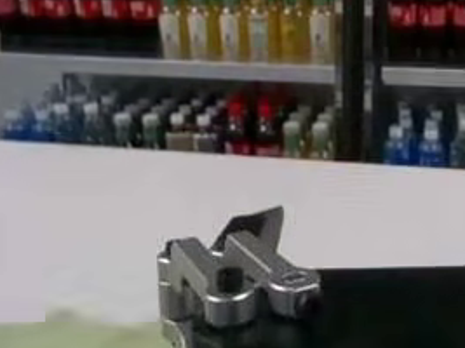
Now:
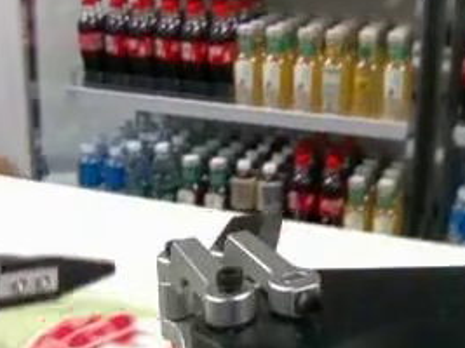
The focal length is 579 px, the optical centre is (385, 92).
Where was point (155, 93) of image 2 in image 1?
[79, 53]
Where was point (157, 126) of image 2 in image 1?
[85, 87]
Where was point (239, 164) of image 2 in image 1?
[172, 119]
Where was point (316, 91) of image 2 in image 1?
[243, 41]
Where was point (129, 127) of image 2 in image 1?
[55, 91]
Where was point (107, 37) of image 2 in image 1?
out of view
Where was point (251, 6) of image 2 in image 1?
out of view
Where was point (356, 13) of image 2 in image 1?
out of view
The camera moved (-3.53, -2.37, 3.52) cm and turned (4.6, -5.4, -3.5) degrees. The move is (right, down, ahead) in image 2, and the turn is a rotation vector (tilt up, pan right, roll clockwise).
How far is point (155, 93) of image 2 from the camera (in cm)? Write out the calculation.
In image 1: (79, 53)
Lens distortion: small
Without the rotation = (79, 53) rotated by (-4.6, 5.4, 3.5) degrees = (148, 84)
Disparity in y = 84 - 93 = -9 px, too small to triangulate
Depth by eye ≈ 142.1 cm
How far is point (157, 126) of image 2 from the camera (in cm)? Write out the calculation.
In image 1: (85, 87)
Lens distortion: small
Without the rotation = (85, 87) rotated by (-4.6, 5.4, 3.5) degrees = (150, 117)
Disparity in y = 117 - 126 = -9 px, too small to triangulate
Depth by eye ≈ 167.8 cm
